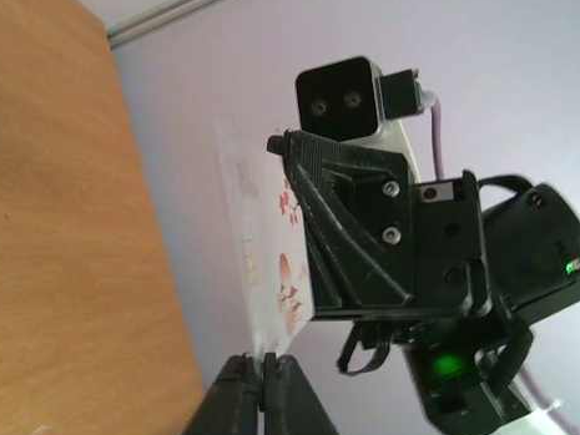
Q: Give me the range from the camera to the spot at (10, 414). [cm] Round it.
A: 39 cm
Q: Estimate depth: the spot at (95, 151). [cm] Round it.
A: 67 cm
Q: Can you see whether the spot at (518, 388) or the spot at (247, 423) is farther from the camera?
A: the spot at (518, 388)
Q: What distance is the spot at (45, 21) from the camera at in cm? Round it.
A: 65 cm
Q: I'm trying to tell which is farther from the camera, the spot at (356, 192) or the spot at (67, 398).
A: the spot at (67, 398)
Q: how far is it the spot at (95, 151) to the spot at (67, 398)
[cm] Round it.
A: 35 cm
